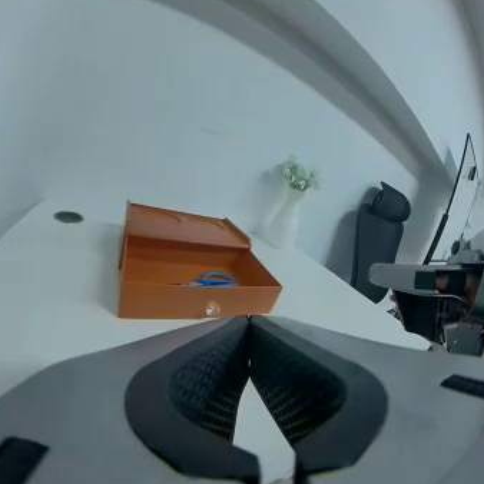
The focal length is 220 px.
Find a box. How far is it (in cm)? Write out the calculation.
Pixel: (171, 249)
Endpoints: (121, 260), (264, 268)
Apparent size = sqrt((264 - 121)^2 + (268 - 260)^2) = 143 px
Real size: about 28.4 cm
Distance from the camera = focal length * real size / apparent size = 220 * 28.4 / 143 = 43.7 cm
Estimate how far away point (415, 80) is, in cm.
84.9
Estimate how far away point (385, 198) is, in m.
1.109
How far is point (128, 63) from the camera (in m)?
0.479
